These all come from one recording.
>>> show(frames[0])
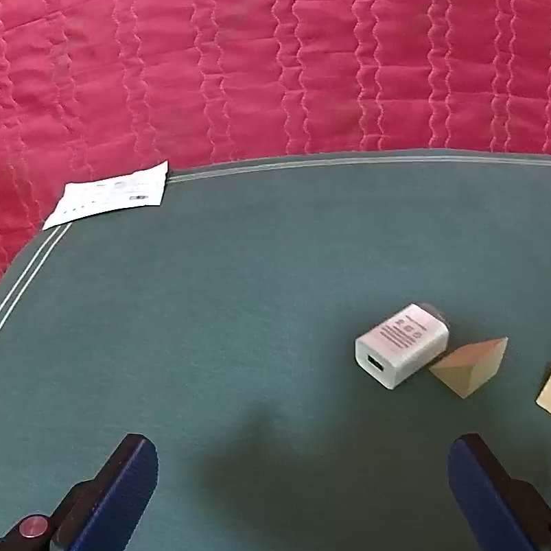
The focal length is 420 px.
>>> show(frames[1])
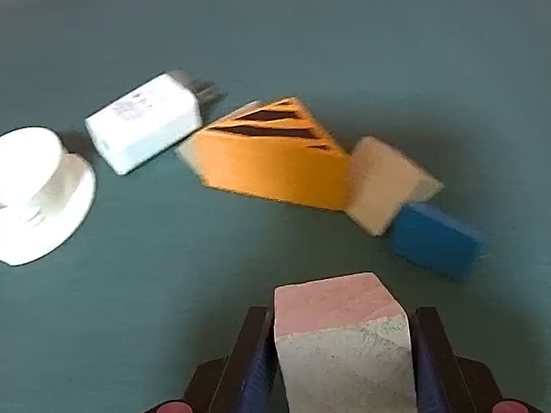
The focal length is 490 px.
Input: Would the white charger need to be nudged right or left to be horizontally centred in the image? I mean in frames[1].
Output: right
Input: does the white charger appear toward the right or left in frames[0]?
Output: right
